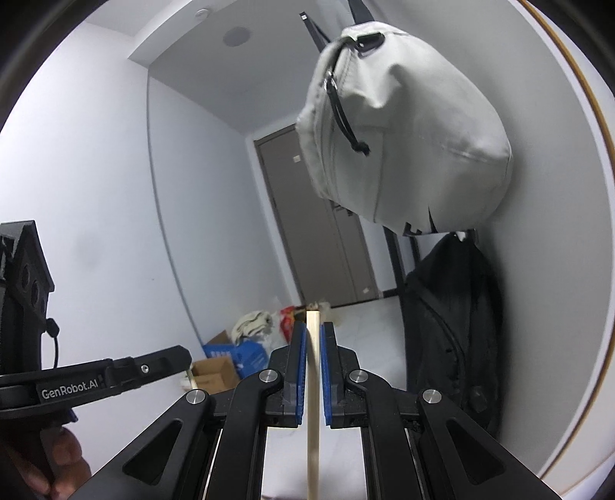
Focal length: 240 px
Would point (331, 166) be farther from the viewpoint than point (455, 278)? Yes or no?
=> No.
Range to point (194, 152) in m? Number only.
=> 1.51
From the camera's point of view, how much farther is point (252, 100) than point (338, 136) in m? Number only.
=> 2.00
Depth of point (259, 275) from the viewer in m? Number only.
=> 2.08
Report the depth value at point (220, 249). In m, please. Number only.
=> 1.63
